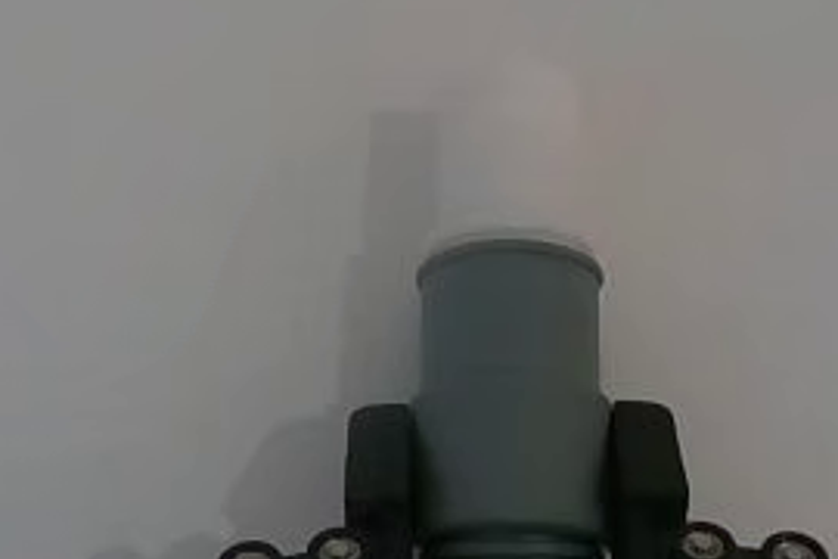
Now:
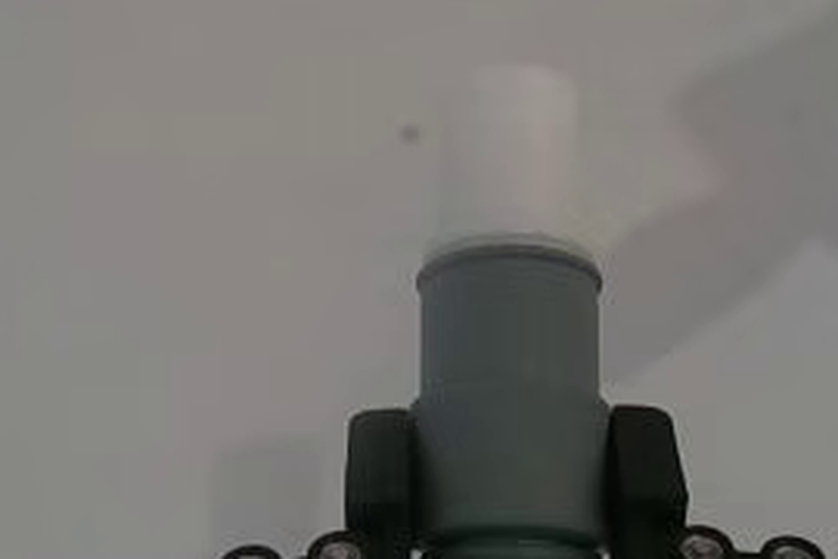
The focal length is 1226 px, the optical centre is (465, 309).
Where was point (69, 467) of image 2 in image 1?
out of view
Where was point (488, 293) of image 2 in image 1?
moved
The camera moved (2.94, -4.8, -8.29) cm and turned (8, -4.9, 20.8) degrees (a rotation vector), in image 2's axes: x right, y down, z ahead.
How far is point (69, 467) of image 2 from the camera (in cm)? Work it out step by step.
In image 1: out of view, so can't triangulate
Depth by eye ≈ 29.6 cm
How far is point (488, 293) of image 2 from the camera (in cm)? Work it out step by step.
In image 1: it moved, so can't triangulate
Depth by eye ≈ 16.5 cm
